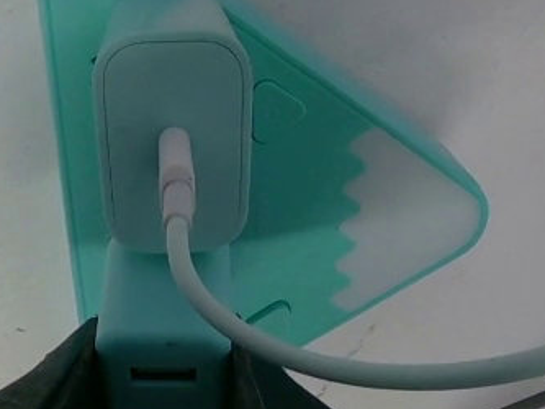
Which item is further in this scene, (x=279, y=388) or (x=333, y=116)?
(x=333, y=116)

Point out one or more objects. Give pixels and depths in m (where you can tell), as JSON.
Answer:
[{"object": "teal USB block", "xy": [164, 386], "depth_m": 0.120}, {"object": "glossy white cable", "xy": [357, 378]}]

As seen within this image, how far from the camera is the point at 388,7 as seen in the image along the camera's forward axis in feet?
0.666

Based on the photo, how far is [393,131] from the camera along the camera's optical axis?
0.551ft

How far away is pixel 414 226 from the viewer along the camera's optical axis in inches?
7.11

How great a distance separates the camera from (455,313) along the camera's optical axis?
27.9 cm

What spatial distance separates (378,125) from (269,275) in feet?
0.161

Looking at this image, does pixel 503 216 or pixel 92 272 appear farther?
pixel 503 216

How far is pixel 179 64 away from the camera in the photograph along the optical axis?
0.108m

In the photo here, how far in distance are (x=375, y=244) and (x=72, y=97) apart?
8.9 cm

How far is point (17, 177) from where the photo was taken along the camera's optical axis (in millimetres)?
181

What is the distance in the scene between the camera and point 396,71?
0.702 ft

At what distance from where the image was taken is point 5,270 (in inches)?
7.57

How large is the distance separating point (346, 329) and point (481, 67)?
108 millimetres

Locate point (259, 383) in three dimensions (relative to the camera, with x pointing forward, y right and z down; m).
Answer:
(0.101, -0.002, 0.029)

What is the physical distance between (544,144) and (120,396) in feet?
0.636

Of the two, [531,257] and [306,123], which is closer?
[306,123]

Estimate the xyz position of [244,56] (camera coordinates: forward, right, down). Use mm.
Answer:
(110, -5, -25)
